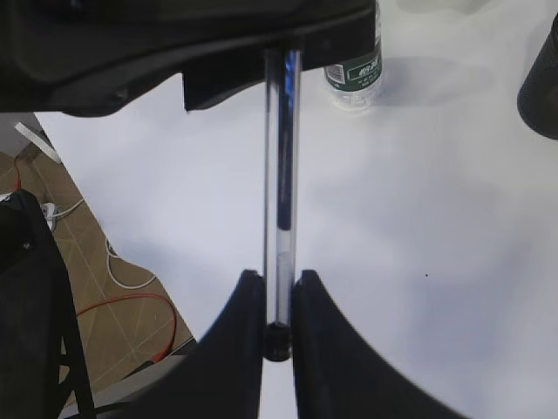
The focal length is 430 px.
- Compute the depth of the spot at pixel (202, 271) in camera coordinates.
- I'd estimate 44.7 centimeters.
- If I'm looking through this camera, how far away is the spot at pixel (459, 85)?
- 45.4 centimeters, roughly.
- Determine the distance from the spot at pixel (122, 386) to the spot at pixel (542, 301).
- It's about 73.9 centimeters.
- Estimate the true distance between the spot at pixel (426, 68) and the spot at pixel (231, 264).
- ~29.9 centimeters
